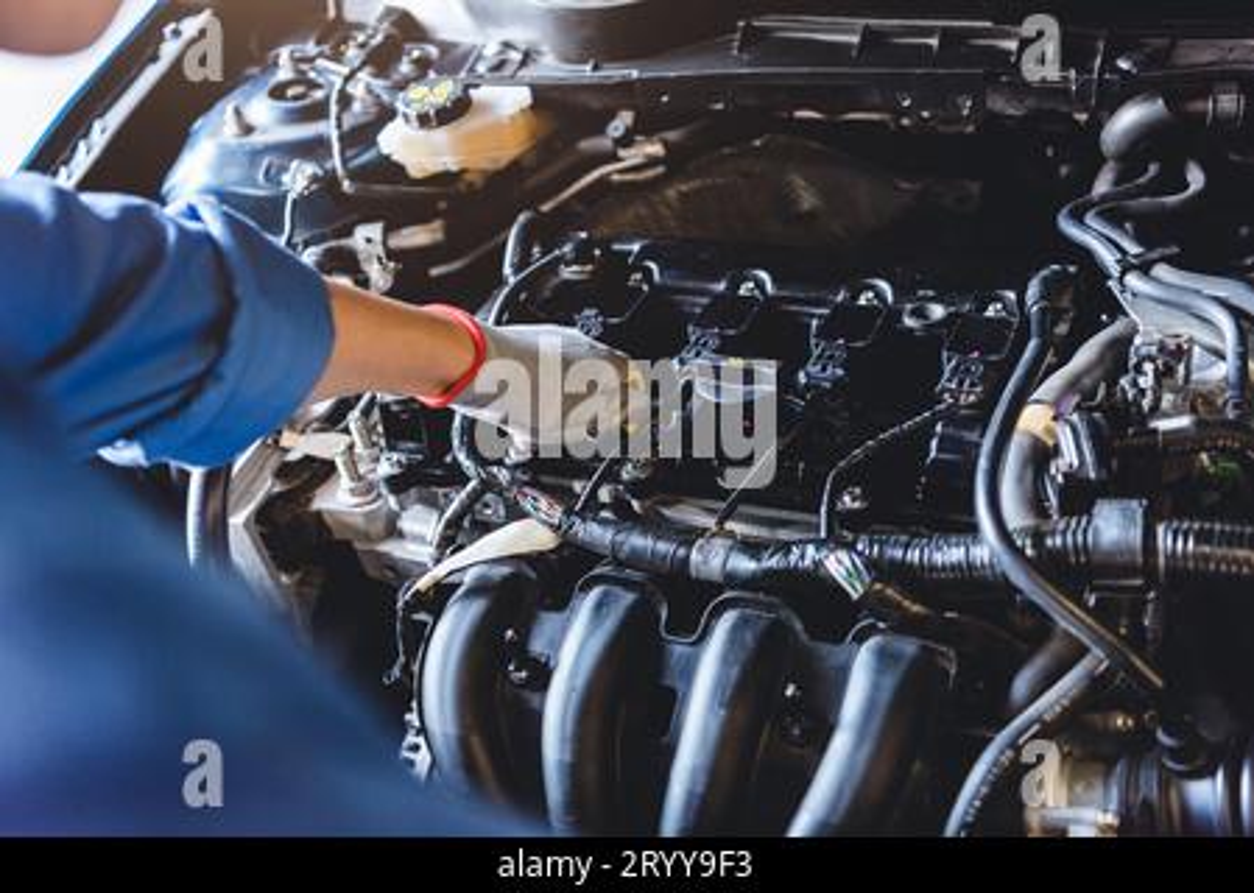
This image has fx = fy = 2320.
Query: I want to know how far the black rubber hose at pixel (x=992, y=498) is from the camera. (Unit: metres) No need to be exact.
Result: 1.3 m
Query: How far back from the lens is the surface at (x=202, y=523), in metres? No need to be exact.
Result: 1.6 m
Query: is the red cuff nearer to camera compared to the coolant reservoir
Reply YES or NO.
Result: YES
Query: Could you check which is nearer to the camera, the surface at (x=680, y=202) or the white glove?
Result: The white glove
